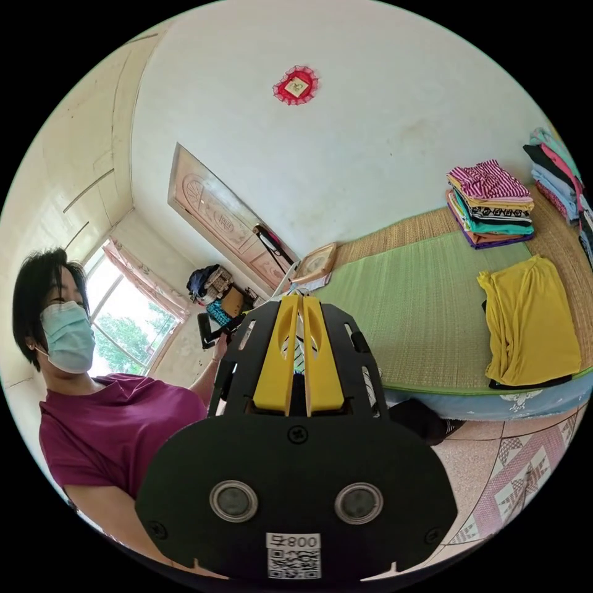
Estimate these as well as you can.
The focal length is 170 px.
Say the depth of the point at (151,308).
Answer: Looks like 276.7 centimetres.
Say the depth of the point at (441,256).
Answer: Looks like 66.7 centimetres.
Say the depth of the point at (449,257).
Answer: Looks like 62.8 centimetres.
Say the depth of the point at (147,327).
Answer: Looks like 272.2 centimetres.
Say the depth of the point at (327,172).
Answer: Looks like 102.4 centimetres.
